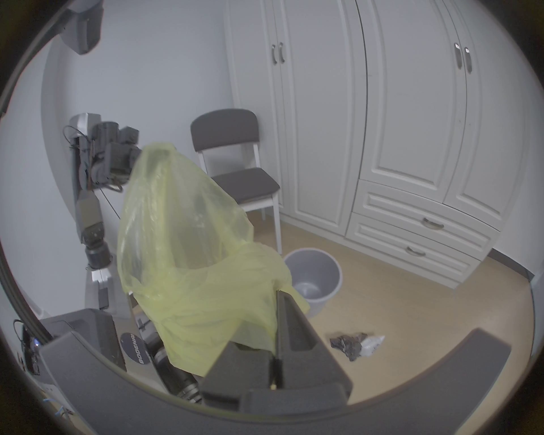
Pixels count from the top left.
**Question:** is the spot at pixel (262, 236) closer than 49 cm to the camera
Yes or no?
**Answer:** No

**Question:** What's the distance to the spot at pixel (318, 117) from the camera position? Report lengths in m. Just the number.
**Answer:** 0.572

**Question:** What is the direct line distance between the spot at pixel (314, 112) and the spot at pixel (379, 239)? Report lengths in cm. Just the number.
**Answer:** 71.6

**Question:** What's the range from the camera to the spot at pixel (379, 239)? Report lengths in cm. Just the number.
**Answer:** 67.5

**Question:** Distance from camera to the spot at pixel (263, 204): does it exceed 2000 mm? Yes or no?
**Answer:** No

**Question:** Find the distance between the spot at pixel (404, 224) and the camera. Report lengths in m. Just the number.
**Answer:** 0.546

